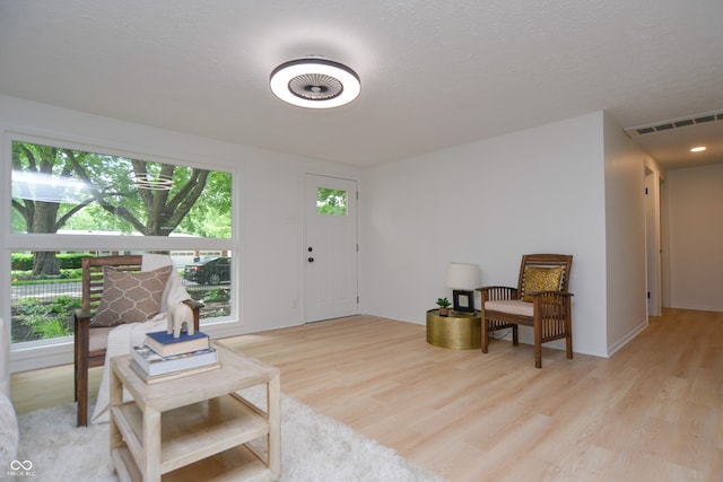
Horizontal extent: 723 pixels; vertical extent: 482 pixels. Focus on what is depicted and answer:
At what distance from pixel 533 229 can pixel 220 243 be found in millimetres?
3440

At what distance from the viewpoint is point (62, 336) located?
10.7 ft

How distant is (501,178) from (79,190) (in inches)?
167

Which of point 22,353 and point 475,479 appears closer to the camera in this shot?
point 475,479

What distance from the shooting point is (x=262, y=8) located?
73.4 inches

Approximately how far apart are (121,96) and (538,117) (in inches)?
146

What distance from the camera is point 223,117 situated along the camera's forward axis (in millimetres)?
3402

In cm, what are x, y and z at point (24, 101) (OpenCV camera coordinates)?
(-283, -118, 299)

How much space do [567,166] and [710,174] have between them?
3812 millimetres

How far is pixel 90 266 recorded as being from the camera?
254 centimetres

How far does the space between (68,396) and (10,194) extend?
1.80 m

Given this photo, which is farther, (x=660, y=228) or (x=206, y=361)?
(x=660, y=228)

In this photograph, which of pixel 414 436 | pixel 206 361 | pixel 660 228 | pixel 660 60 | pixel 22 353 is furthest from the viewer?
pixel 660 228

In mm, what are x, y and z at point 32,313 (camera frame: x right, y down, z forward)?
(-2880, 632, 3121)

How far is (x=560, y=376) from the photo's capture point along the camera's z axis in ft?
9.12

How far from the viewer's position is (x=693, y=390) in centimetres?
248

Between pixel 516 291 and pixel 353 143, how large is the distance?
8.07ft

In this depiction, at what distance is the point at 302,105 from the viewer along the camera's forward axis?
2.64 m

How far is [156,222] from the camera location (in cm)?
374

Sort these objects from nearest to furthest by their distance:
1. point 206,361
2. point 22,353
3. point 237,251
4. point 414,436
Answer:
point 206,361, point 414,436, point 22,353, point 237,251

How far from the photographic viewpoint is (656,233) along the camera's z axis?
200 inches

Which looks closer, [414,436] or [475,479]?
[475,479]

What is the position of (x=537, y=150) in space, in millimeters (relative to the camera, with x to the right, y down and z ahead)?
(1815, -934, 3688)
